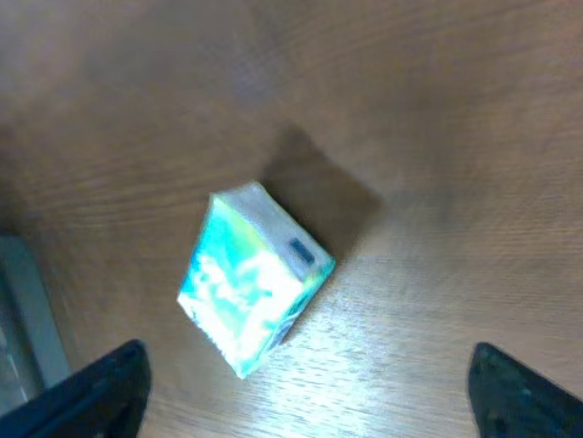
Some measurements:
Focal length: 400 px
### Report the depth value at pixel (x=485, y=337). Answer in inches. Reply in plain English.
Estimated at 5.4 inches.

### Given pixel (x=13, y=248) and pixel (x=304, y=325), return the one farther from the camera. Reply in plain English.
My answer is pixel (x=13, y=248).

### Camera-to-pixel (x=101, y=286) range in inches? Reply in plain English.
I'd say 13.0 inches.

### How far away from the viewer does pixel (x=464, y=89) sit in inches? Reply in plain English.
Its depth is about 4.8 inches.

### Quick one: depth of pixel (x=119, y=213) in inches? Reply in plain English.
I'd estimate 11.0 inches.

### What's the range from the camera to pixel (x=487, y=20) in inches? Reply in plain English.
Pixel (x=487, y=20) sits about 4.5 inches away.

